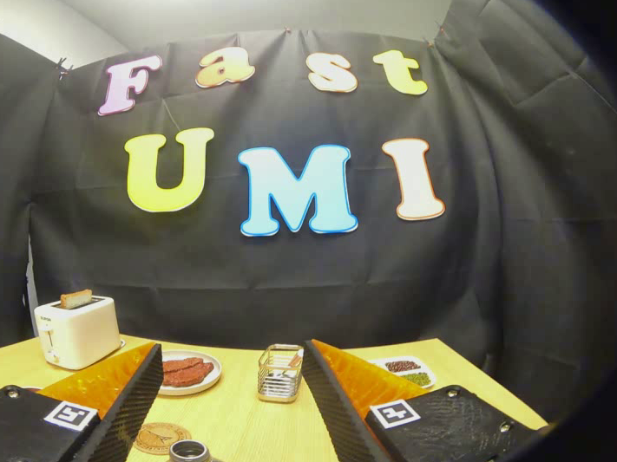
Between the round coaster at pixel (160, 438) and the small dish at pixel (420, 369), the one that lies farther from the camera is the small dish.
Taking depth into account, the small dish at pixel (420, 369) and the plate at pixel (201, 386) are forty-four centimetres apart.
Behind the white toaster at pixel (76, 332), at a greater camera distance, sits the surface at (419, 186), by forty-two centimetres.
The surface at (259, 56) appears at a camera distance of eighty-eight centimetres.
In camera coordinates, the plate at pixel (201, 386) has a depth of forty-one centimetres.
